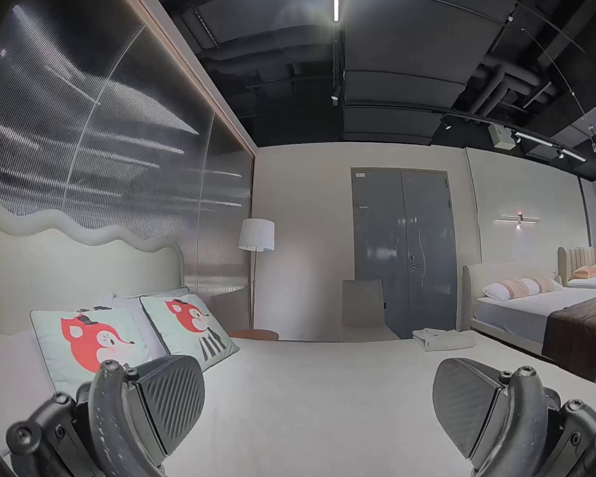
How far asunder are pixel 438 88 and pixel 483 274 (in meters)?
2.355

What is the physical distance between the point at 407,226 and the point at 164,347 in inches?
112.76

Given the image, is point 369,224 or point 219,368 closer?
point 219,368

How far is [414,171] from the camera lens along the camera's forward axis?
2802 mm

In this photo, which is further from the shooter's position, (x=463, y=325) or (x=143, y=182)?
(x=463, y=325)

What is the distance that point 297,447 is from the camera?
38.2 centimetres

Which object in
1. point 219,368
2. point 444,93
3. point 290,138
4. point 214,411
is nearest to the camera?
point 214,411

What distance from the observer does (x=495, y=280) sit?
2.151 metres

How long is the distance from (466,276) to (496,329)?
90.7 cm

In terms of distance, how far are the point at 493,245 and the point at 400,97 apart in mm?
2413

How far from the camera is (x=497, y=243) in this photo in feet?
7.908

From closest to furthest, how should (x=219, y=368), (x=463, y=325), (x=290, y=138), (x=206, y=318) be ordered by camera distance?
1. (x=219, y=368)
2. (x=206, y=318)
3. (x=463, y=325)
4. (x=290, y=138)

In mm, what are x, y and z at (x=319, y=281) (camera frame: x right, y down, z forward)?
(265, 546, 2801)

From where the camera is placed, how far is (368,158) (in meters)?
2.934

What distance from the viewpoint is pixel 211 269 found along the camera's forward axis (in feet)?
6.597

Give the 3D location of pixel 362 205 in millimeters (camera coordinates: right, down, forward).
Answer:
(840, -447, 2867)

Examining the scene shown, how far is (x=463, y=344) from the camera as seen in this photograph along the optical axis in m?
0.842

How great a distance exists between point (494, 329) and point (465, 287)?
32.05 inches

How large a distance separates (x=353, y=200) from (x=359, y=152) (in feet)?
2.423

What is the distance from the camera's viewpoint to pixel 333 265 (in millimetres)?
2807

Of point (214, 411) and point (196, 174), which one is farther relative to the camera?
point (196, 174)

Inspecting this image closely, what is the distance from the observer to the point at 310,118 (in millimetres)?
3179

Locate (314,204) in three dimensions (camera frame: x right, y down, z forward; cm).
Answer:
(21.4, -46.0, 296.8)
